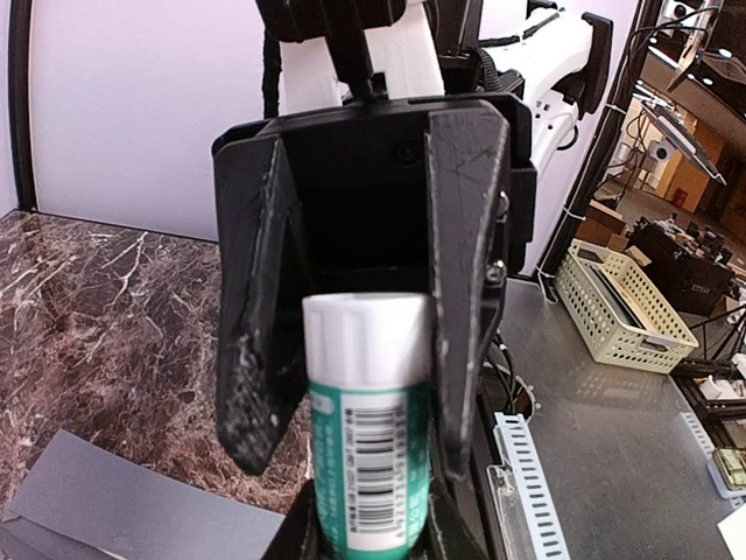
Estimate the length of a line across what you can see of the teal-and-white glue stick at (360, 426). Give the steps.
True size ≈ 2.0 cm
Endpoints: (312, 426), (427, 426)
Size in the image = 427 - 312 = 115 px
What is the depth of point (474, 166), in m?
0.083
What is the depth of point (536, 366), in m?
0.507
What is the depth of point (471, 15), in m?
0.174
